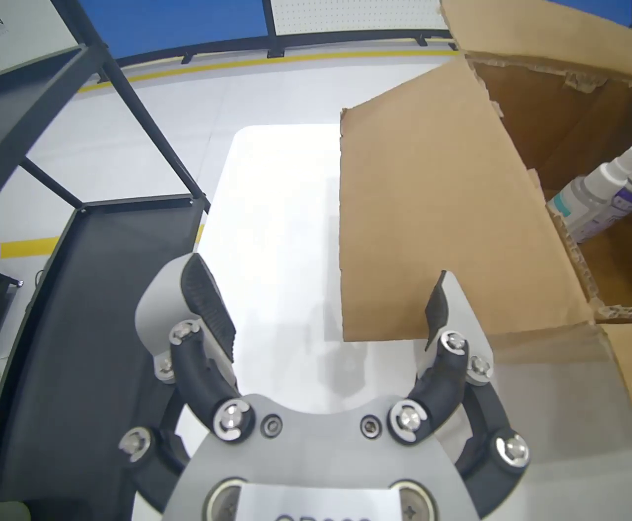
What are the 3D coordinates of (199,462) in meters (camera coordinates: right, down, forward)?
(-0.029, 0.048, 0.053)

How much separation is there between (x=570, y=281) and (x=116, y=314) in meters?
0.663

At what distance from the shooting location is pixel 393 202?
0.175 m

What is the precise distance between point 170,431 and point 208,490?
0.035 metres

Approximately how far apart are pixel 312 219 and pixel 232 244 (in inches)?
4.29

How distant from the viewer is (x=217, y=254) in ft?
0.970

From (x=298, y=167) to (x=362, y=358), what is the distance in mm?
281

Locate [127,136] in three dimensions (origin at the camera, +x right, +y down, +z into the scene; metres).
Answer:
(-1.177, -0.747, 1.348)

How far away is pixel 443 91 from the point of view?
0.612 feet

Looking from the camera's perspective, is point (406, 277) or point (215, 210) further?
point (215, 210)

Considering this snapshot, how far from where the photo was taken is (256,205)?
0.328m

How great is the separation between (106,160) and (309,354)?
1.710m

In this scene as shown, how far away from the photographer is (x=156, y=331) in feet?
0.251

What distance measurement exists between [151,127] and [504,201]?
0.550 meters

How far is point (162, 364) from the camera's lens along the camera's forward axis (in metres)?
0.077

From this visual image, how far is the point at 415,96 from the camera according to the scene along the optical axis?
0.202 meters

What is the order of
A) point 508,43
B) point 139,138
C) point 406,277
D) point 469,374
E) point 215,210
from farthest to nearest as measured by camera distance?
point 139,138, point 215,210, point 508,43, point 406,277, point 469,374

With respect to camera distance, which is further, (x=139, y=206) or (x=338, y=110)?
(x=338, y=110)

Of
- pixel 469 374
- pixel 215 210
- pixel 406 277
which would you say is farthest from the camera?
pixel 215 210

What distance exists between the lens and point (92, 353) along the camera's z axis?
0.437 metres

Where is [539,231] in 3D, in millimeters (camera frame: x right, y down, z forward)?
(115, -16, 119)

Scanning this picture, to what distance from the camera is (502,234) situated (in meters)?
0.130
